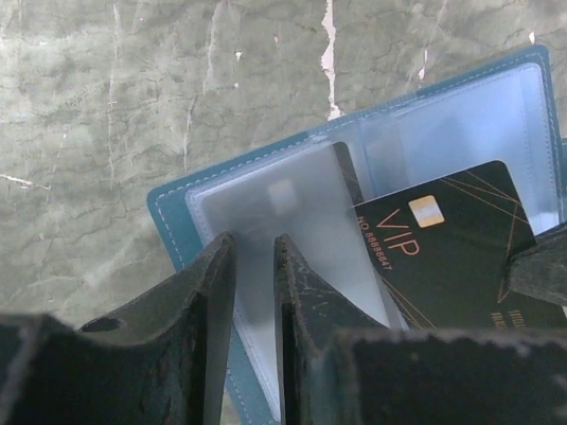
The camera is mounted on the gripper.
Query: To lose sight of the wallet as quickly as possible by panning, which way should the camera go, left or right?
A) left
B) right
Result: A
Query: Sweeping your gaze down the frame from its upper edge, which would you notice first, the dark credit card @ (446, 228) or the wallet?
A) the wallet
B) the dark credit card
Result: A
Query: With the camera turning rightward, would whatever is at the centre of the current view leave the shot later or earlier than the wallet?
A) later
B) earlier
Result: B
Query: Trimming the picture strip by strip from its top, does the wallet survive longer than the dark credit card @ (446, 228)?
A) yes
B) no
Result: B
